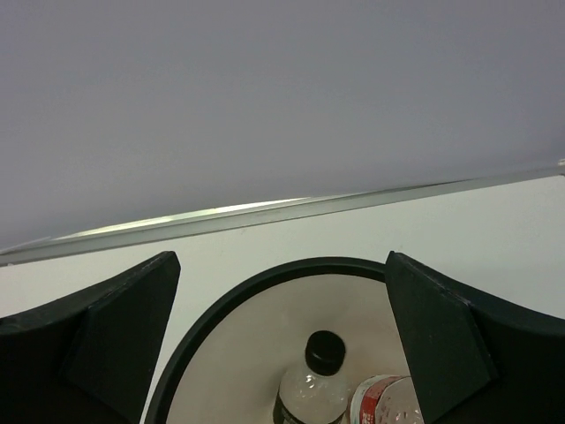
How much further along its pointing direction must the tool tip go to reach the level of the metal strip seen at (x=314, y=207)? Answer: About 306mm.
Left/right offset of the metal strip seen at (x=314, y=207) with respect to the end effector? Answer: 57mm right.
